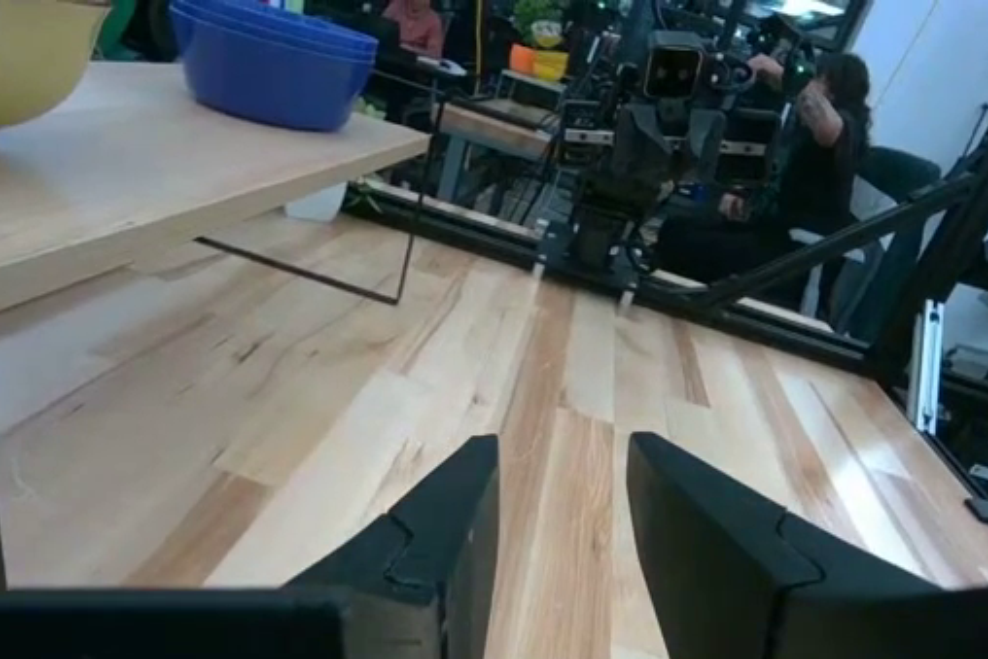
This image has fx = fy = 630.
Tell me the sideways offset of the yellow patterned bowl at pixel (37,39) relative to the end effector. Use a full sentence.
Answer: The sideways correction needed to align the end effector with the yellow patterned bowl at pixel (37,39) is 15.0 centimeters to the left.
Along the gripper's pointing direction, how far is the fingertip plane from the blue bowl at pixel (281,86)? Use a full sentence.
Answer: Counting only the direction the gripper points, the blue bowl at pixel (281,86) is ahead of the jaw tips by 28.9 centimeters.
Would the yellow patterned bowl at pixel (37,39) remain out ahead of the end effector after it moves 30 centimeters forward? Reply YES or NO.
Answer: NO
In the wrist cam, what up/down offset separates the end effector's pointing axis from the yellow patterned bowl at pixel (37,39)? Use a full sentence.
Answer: Measured in the wrist cam image, the yellow patterned bowl at pixel (37,39)'s vertical distance from the end effector's aim line is 8.0 centimeters up.
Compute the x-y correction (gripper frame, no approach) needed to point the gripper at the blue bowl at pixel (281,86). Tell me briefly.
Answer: Go 14.2 centimeters to the left and 7.8 centimeters up.
